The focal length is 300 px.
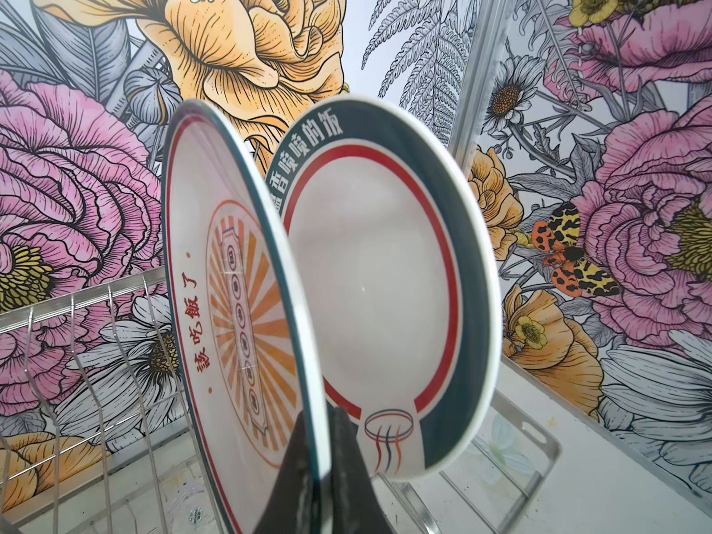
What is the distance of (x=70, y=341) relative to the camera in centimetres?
32.3

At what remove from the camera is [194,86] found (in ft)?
0.983

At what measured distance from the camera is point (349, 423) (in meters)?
0.086

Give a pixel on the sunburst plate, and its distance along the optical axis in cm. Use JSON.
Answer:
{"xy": [239, 296], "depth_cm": 15.0}

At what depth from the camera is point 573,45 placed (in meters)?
0.473

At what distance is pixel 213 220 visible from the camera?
0.158m

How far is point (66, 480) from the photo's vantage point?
1.280 feet

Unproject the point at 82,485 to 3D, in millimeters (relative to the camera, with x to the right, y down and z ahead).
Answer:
(-384, 286, 387)

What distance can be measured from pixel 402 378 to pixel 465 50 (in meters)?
0.583

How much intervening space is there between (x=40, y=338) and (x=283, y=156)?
0.351 metres

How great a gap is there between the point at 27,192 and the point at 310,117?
0.292 metres

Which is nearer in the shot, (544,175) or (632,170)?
(632,170)

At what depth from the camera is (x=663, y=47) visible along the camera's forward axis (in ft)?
1.362

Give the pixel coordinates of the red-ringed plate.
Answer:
(373, 296)

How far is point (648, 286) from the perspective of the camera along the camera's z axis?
502mm

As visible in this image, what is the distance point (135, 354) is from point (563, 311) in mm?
715

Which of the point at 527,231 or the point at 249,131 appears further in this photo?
the point at 527,231

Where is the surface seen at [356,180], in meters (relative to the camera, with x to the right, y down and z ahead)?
(-0.001, -0.047, 0.172)

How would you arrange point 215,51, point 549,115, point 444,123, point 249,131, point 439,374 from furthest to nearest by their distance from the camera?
point 444,123
point 549,115
point 249,131
point 215,51
point 439,374
